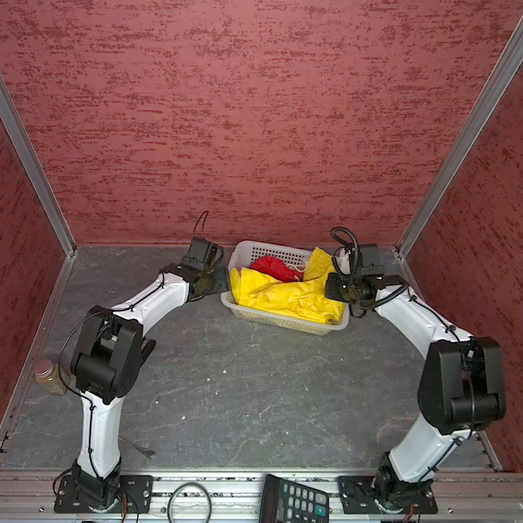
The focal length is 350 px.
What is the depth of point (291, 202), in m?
1.122
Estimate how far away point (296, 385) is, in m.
0.923
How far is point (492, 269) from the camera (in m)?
0.874
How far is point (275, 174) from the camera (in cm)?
104.3
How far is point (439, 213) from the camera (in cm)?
110.0
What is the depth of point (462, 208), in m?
0.987
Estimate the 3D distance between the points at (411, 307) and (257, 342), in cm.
47.9
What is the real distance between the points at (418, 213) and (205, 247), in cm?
78.9
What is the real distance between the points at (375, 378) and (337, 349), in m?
0.120
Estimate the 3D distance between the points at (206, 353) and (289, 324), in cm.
24.7
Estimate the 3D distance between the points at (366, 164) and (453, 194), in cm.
27.1
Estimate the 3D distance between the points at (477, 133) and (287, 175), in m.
0.504
